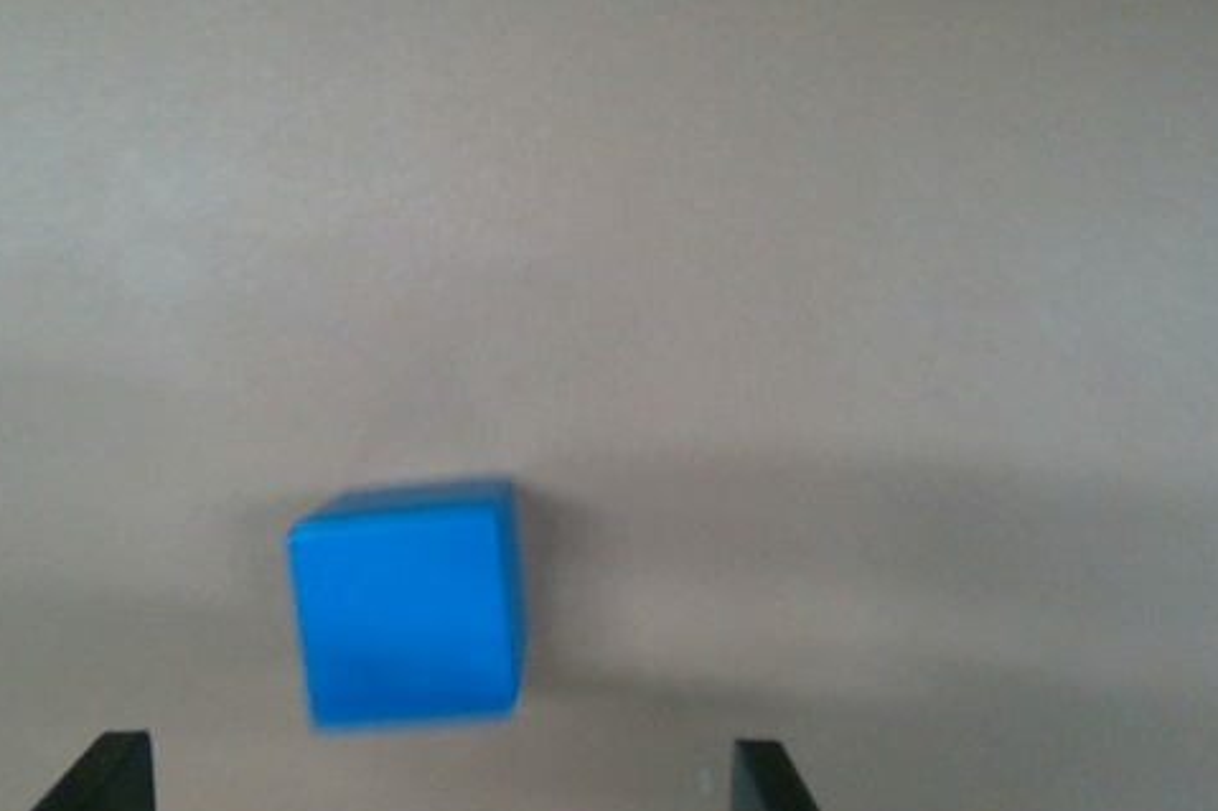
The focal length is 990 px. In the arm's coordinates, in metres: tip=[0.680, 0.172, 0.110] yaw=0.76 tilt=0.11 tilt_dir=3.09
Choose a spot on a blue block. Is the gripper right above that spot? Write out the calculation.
Blue block: pixel (405, 578)
Spot straight below the gripper: (488, 655)
Error right in the image ~ -0.018 m
Error up in the image ~ 0.019 m
Image right, in the arm's axes = (cos(yaw), sin(yaw)) = (cos(0.76), sin(0.76)) = (0.725, 0.689)
Image up, in the arm's axes = (-sin(yaw), cos(yaw)) = (-0.689, 0.725)
Move = error right * image right + error up * image up = -0.018 * (0.725, 0.689) + 0.019 * (-0.689, 0.725) = (-0.026, 0.001) m
Target = tip + move = (0.680, 0.172) + (-0.026, 0.001) = (0.654, 0.173) m
Distance to move = sqrt((-0.026)**2 + 0.001**2) = 0.026 m
Lined up (within 0.02 m)? 0.026 >= 0.02, so no
